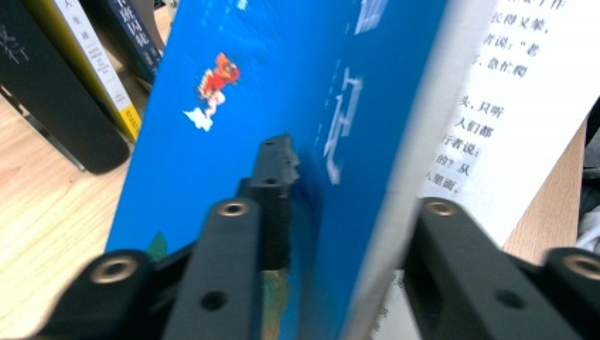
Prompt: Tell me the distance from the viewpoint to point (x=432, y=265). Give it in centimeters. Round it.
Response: 6 cm.

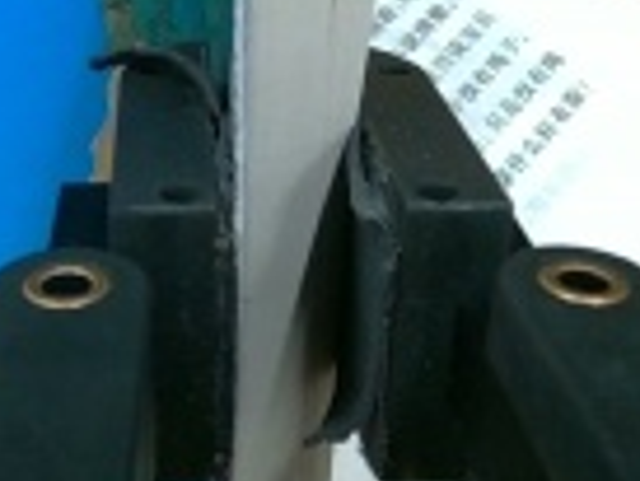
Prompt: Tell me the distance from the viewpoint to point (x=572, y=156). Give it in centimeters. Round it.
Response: 18 cm.

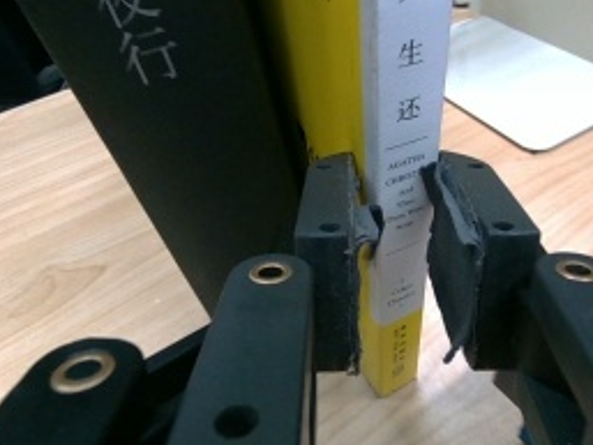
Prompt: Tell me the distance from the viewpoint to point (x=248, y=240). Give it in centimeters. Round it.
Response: 13 cm.

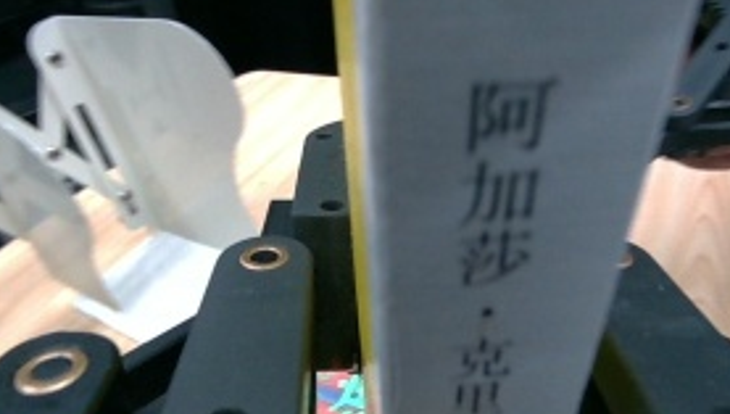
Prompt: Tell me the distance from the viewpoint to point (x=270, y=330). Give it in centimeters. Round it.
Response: 6 cm.

